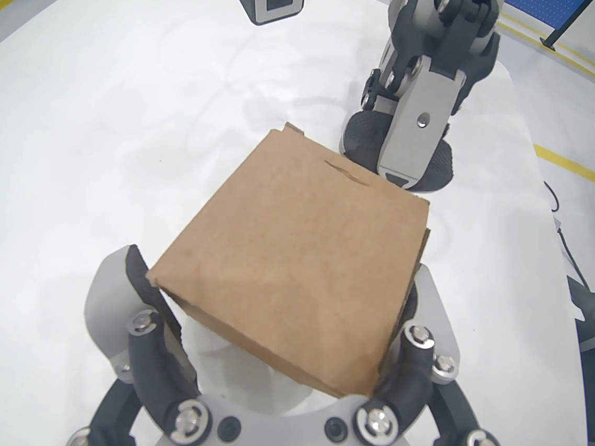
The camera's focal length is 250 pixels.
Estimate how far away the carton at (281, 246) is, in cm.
9.8
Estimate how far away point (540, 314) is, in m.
0.204
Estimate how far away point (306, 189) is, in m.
0.106
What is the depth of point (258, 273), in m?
0.087
